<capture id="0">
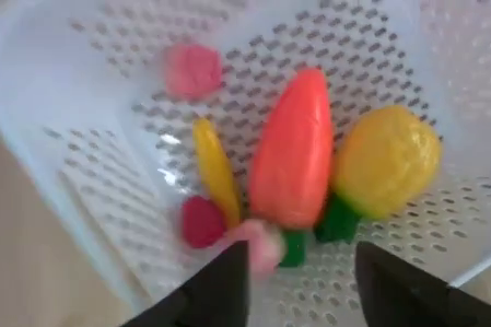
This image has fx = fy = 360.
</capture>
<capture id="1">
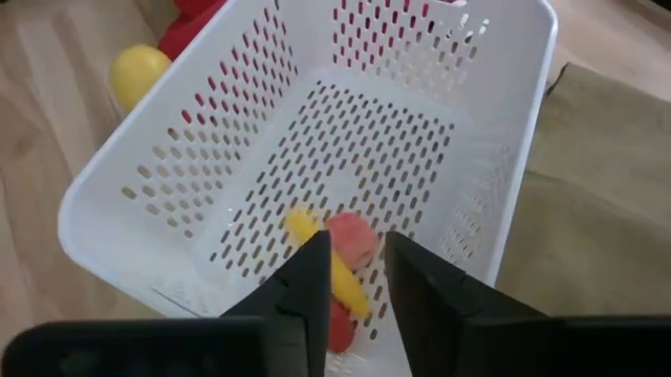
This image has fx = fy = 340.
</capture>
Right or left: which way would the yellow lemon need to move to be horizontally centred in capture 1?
right
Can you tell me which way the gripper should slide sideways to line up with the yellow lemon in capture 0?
right
